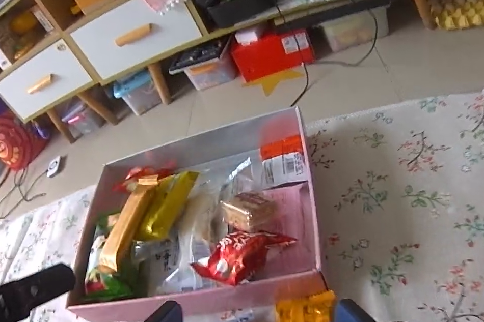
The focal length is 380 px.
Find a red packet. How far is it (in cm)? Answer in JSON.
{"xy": [243, 254], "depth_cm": 28.5}
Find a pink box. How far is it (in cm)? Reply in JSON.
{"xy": [207, 295], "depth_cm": 29.6}
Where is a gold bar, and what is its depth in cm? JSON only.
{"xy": [128, 227], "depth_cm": 33.3}
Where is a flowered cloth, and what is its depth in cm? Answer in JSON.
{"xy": [462, 232], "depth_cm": 28.9}
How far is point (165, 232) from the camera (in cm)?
33.0
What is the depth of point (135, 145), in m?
1.14
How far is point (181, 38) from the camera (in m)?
0.99
